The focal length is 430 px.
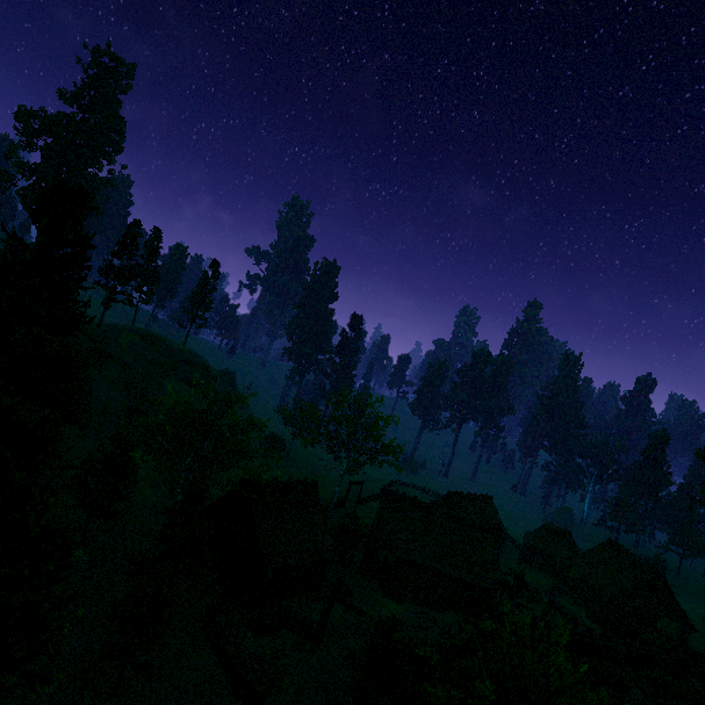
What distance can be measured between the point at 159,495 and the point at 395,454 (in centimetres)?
2571

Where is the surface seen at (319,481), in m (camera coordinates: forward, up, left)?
(68.14, -20.66, 5.18)

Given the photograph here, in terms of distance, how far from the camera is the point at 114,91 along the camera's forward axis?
73.6 meters

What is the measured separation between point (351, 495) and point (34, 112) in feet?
234

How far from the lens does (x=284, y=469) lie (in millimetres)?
67302

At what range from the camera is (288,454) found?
73.0 meters

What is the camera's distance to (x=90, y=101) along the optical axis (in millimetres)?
68181

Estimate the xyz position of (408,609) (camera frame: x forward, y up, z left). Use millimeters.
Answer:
(37643, -22776, -4931)

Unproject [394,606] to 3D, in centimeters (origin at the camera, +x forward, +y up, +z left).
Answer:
(3716, -2226, -369)

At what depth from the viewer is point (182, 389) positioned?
67.9 m

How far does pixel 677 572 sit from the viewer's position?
246 feet

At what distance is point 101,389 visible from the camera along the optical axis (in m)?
51.6

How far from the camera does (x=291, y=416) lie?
73.2 meters

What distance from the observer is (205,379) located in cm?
7153
